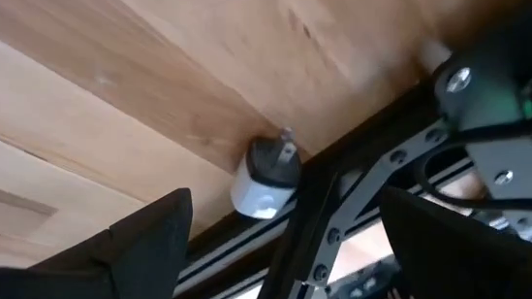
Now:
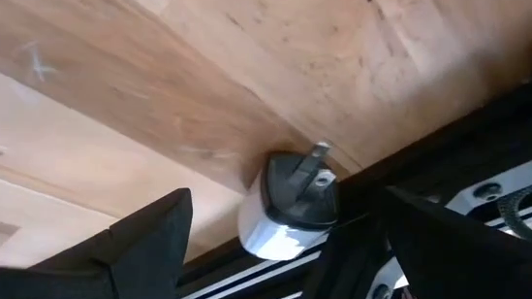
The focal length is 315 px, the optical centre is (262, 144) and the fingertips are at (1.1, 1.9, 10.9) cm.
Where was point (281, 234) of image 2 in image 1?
[263, 192]
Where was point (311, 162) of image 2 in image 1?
[279, 141]
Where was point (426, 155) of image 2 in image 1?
[359, 137]
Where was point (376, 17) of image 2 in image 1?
[314, 46]
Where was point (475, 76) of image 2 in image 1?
[383, 82]
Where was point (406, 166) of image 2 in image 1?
[346, 145]
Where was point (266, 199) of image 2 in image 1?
[251, 169]
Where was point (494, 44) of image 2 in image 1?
[390, 61]
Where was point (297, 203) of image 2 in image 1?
[272, 169]
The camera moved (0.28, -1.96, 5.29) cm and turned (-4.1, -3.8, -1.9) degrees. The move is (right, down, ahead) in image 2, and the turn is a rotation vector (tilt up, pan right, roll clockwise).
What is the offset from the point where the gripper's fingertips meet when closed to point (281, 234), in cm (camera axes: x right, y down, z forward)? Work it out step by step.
In image 1: (263, 192)
Lens distortion: small
Without the rotation = (263, 192) rotated by (4.1, 3.8, 1.9) degrees = (283, 170)
Parallax in y = 170 - 234 = -64 px
Pixels from centre = 170 - 144 = 26 px
Depth = (focal length * move down - pixels from centre * move ahead) / parallax = (315 * (-1.96) - 26 * 5.29) / (-64) = (-617.4 - 137.54) / (-64) = -754.94 / (-64) = 11.8 cm
Right of the camera = (x - centre x) * depth / focal length = (281 - 262) * 11.8 / 315 = 0.7 cm
Down from the camera = (y - centre y) * depth / focal length = (234 - 144) * 11.8 / 315 = 3.4 cm
From the fingertips = (right, down, depth) - fingertips = (0.7, 3.4, 11.8) - (1.1, 1.9, 10.9) = (-0.4, 1.5, 0.9) cm
Is that point where the fingertips would close? maybe
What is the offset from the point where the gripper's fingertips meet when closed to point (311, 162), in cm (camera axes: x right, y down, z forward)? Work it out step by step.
In image 1: (279, 141)
Lens distortion: small
Without the rotation = (279, 141) rotated by (4.1, 3.8, 1.9) degrees = (301, 119)
Parallax in y = 119 - 162 = -43 px
Pixels from centre = 119 - 144 = -25 px
Depth = (focal length * move down - pixels from centre * move ahead) / parallax = (315 * (-1.96) - (-25) * 5.29) / (-43) = (-617.4 - (-132.25)) / (-43) = -485.15 / (-43) = 11.3 cm
Right of the camera = (x - centre x) * depth / focal length = (311 - 262) * 11.3 / 315 = 1.8 cm
Down from the camera = (y - centre y) * depth / focal length = (162 - 144) * 11.3 / 315 = 0.6 cm
From the fingertips = (right, down, depth) - fingertips = (1.8, 0.6, 11.3) - (1.1, 1.9, 10.9) = (0.7, -1.3, 0.4) cm
Is that point where the fingertips would close? maybe
